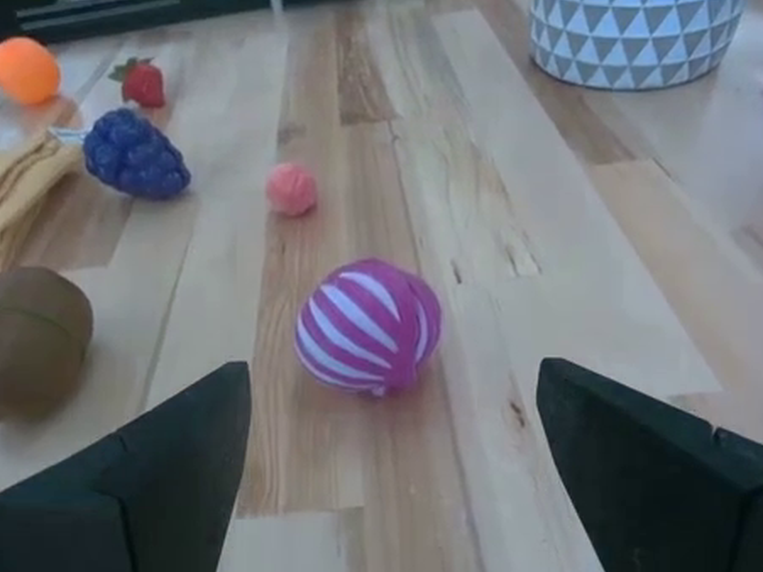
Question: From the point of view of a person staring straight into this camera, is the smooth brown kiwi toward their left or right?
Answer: right

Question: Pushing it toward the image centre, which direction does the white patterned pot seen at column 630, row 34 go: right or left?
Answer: left

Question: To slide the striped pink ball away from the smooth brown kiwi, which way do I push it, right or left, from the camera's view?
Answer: right

